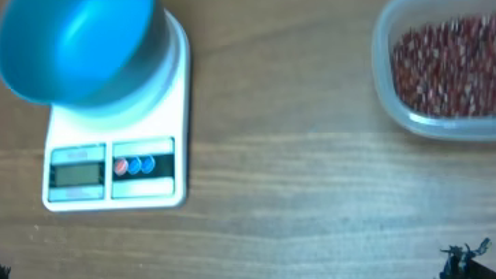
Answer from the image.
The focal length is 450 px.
Q: Is the robot hand farther left than the scale at (115, 144)?
A: no
Q: Vertical direction only, in the image: which way is the scale at (115, 144) from the blue bowl at (82, 21), up or down?
A: down
Q: Determine whether the gripper lies to the right or left of the blue bowl at (82, 21) in image coordinates.
A: right
